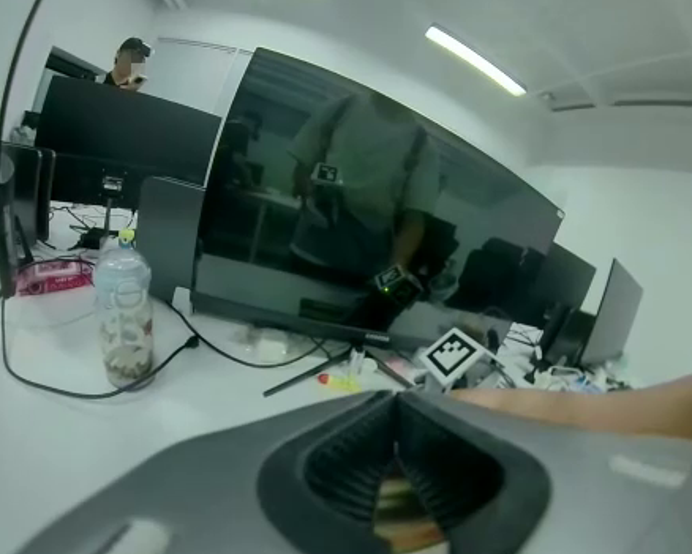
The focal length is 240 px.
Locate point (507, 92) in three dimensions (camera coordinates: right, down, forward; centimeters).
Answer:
(217.3, -268.0, 236.1)

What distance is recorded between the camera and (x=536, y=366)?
551 millimetres

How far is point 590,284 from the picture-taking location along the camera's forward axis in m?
0.812

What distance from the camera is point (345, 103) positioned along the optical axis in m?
0.279

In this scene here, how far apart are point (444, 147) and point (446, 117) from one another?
10.120 feet

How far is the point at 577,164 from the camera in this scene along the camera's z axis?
1963mm

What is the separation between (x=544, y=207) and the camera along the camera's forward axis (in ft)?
1.204

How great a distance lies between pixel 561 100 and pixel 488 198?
4156 millimetres

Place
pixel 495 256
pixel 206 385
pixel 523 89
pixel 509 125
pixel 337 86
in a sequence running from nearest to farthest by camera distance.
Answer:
pixel 337 86 < pixel 206 385 < pixel 495 256 < pixel 523 89 < pixel 509 125

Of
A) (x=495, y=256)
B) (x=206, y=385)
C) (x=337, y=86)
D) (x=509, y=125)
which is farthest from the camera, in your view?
(x=509, y=125)

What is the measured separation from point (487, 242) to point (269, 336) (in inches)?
17.36

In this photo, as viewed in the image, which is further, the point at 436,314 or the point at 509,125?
the point at 509,125

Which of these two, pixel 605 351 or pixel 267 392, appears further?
pixel 605 351

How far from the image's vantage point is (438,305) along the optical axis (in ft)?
1.352

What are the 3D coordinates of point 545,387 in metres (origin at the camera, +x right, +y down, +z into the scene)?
(0.526, 0.309, 0.470)

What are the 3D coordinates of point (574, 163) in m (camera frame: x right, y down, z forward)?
(2.837, -1.496, 2.004)

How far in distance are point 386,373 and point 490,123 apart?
361.1 centimetres

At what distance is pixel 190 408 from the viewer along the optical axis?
293 millimetres

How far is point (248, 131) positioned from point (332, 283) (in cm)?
24.3

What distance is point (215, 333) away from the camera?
0.461 metres

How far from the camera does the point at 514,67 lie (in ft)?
6.436

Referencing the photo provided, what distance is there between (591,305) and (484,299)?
2514 mm

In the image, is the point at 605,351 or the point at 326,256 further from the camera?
the point at 605,351
